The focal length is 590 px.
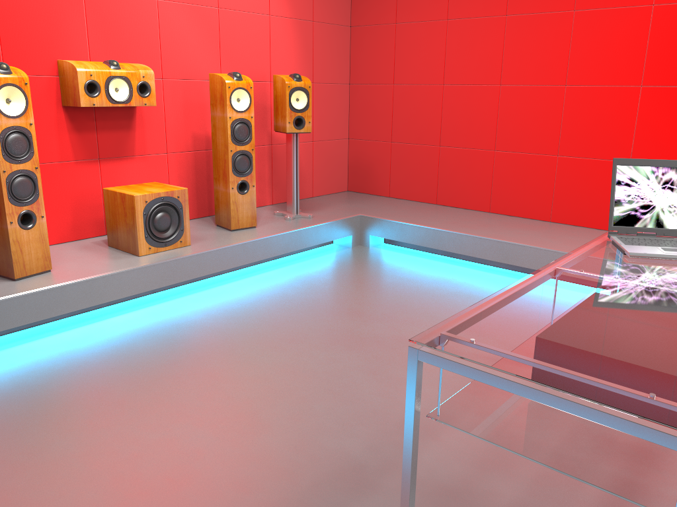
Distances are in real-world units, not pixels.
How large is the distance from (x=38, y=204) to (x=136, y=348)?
0.92 m

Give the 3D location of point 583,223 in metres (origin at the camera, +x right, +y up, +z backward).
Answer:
(1.80, 0.22, -4.30)

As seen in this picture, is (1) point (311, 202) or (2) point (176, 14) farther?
(1) point (311, 202)

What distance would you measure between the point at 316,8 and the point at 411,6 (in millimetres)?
796

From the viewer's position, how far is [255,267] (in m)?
4.08

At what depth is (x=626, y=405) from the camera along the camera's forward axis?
3.25ft

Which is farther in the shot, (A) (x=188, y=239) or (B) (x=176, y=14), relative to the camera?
(B) (x=176, y=14)

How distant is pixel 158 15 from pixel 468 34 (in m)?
2.33

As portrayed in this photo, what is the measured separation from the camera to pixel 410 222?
4391 mm

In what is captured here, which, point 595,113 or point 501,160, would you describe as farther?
point 501,160

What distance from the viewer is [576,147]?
167 inches

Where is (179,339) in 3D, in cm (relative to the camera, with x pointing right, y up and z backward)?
(-78, -42, -289)

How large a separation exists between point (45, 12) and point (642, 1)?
3663 mm

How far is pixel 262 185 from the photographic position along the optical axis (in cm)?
484

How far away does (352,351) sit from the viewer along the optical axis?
2.78 m

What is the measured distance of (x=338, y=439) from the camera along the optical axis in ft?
6.83

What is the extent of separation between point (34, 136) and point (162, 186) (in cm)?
83

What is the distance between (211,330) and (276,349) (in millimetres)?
415

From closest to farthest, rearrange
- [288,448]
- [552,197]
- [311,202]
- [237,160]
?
[288,448]
[237,160]
[552,197]
[311,202]

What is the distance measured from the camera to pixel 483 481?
73.5 inches

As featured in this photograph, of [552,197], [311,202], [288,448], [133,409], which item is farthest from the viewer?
[311,202]

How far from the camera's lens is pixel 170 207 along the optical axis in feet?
11.4

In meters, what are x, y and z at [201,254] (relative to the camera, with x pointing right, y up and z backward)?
(-0.82, -0.01, -3.50)
